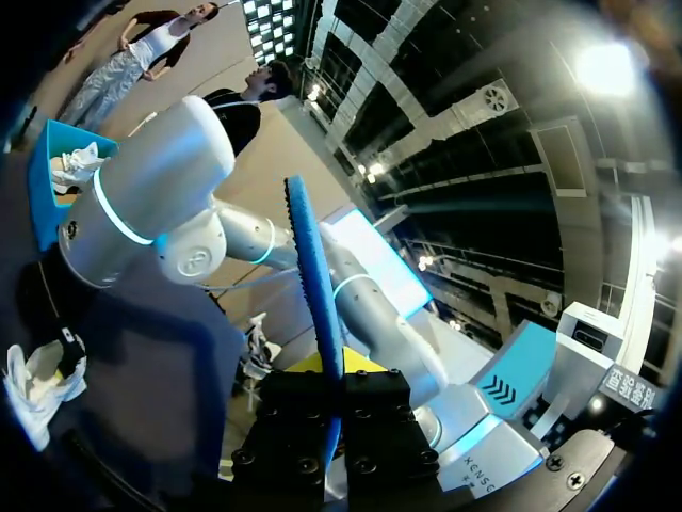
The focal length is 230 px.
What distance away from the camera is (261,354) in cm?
150.7

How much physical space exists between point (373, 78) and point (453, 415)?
5.613m

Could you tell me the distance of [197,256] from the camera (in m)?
0.215

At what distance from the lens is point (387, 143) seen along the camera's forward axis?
516.5cm

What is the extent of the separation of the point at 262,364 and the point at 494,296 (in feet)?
19.839

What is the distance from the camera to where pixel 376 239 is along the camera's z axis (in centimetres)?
188.7

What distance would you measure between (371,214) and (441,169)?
3.417 meters

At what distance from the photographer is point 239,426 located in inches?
49.91

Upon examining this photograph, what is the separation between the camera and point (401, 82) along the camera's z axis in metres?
3.355

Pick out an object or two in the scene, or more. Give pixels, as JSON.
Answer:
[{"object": "insole", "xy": [313, 267]}]

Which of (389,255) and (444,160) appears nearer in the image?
(389,255)

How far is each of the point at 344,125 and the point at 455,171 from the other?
3.588m

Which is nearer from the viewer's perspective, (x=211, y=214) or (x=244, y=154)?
(x=211, y=214)

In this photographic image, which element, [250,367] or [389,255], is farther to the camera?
[389,255]

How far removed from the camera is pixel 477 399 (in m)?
0.377

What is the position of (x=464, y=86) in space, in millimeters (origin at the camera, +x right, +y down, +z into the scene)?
(2092, -2917, 2484)

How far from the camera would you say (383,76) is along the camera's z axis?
3522mm

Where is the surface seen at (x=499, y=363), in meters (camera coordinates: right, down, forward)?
(1.566, 0.997, 1.630)
